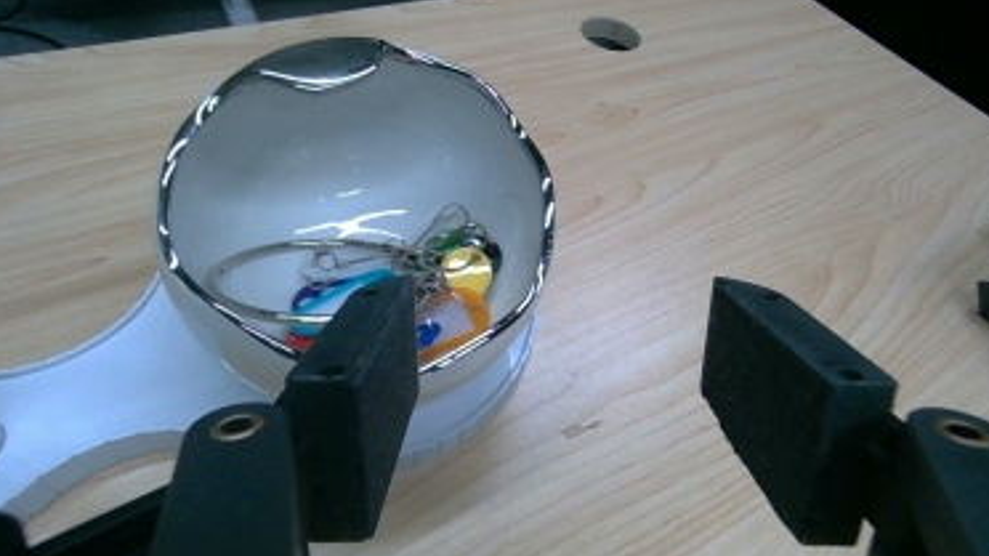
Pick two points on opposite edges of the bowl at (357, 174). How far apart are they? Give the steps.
Physical size: about 12.2 cm
Edges: (175, 142), (532, 307)
Size in pixels = sqrt((532 - 175)^2 + (307 - 142)^2) = 393 px
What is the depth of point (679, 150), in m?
0.38
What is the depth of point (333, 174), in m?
0.24
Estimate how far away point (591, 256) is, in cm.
31.3
